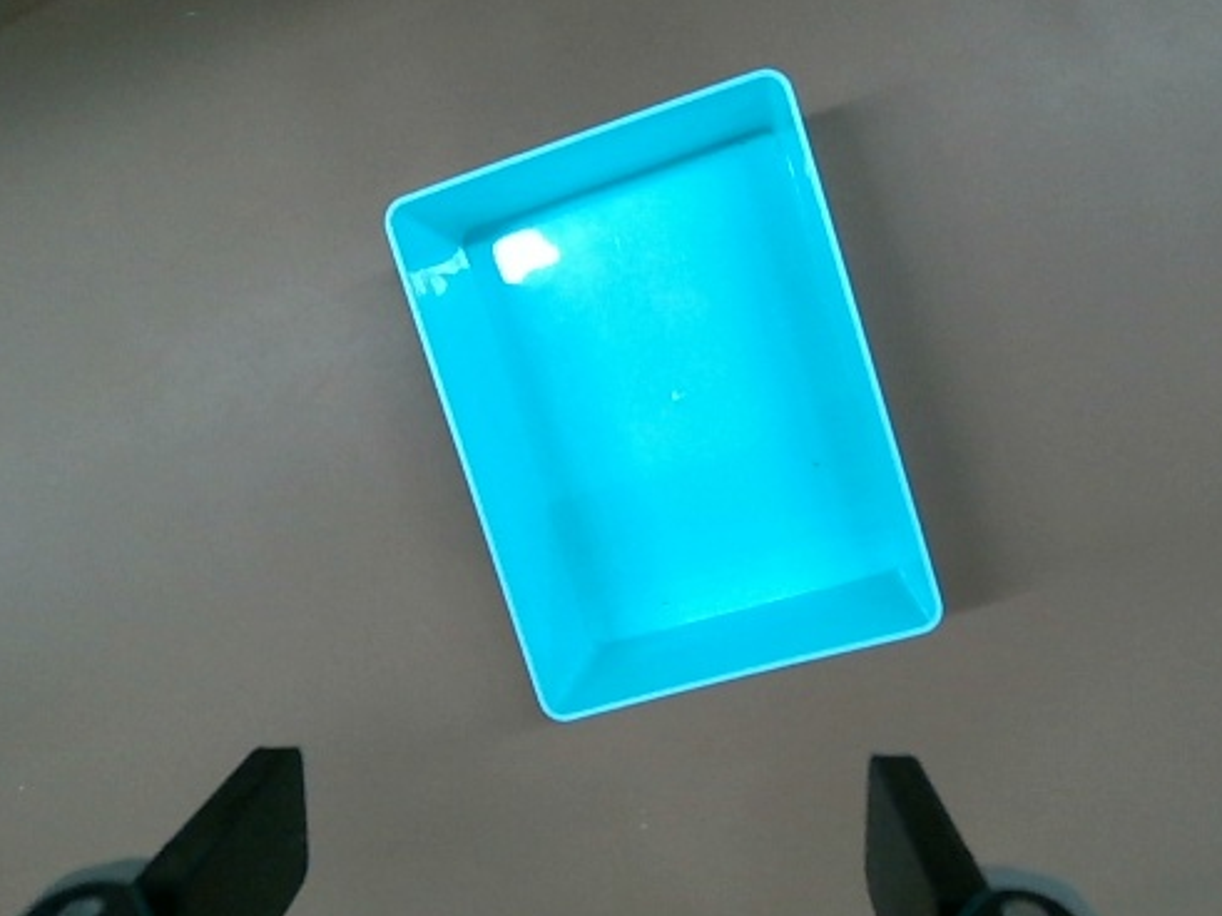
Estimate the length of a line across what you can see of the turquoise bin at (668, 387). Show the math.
Physical size ≈ 32.1 cm
Opposite edges: (580, 134), (756, 673)
Size in the image = √((756 - 580)² + (673 - 134)²) = 567 px
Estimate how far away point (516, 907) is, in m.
0.692
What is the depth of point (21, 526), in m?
0.713
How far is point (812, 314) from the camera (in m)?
0.608
